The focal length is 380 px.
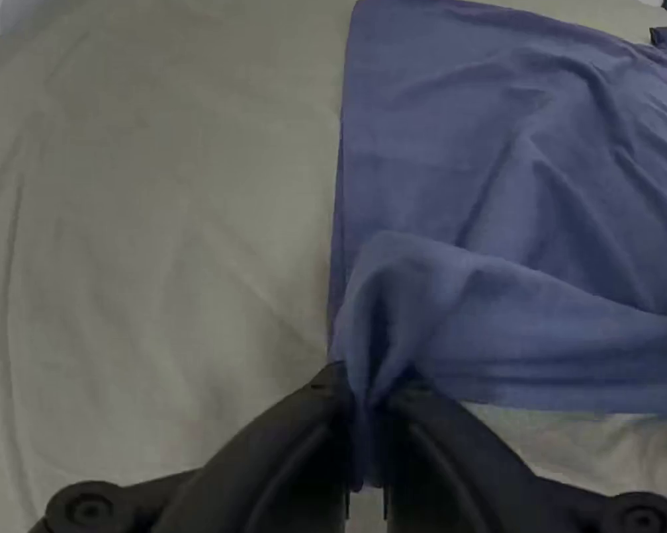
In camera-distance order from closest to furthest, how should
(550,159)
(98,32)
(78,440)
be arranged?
(78,440)
(550,159)
(98,32)

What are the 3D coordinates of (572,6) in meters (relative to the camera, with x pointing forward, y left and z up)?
(0.439, -0.403, 0.433)

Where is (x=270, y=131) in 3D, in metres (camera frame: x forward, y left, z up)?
(0.232, 0.043, 0.087)

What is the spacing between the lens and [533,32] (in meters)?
0.30

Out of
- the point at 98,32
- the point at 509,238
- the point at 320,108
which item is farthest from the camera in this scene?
the point at 98,32

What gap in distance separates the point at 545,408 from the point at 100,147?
31.6 centimetres

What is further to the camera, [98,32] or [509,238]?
[98,32]

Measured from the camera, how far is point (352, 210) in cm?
19.5

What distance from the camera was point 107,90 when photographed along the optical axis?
0.28 metres

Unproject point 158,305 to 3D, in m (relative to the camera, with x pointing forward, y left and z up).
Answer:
(0.171, 0.084, -0.021)

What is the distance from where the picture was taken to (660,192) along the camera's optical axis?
0.19 meters

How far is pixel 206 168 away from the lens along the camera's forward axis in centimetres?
21.6

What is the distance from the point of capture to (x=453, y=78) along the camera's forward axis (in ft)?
0.83

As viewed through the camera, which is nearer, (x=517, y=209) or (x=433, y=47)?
(x=517, y=209)

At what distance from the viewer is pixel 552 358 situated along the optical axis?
146 millimetres

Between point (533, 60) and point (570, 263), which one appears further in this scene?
point (533, 60)

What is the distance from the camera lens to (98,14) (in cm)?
41.4

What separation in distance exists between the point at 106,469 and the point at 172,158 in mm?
182

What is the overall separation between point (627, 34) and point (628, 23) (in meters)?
0.09

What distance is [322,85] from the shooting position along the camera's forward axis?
26.2cm

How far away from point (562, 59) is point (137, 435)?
394mm

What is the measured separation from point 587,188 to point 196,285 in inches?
9.11

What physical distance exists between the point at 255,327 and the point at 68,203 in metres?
0.16
